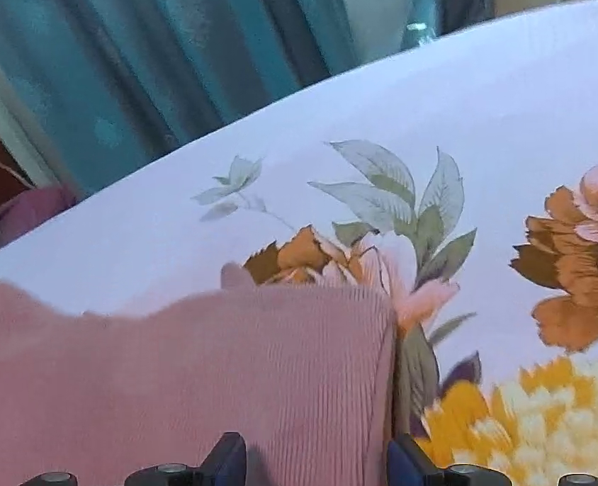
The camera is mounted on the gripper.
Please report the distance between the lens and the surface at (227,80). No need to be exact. Along the camera's viewing axis, the surface at (227,80) is 1.21m out.
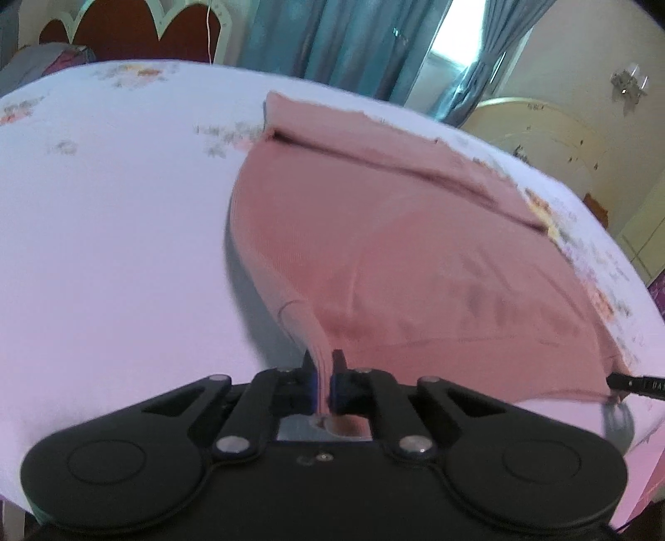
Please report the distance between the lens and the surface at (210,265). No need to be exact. Along the camera's viewing axis, the surface at (210,265) is 0.19m out.
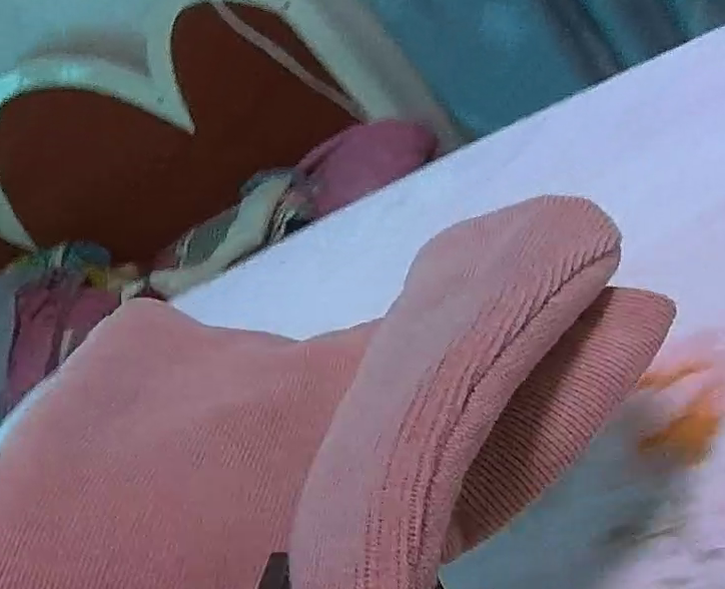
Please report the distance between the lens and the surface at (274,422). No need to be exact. Along the camera's viewing axis, the surface at (274,422) is 0.19m out.
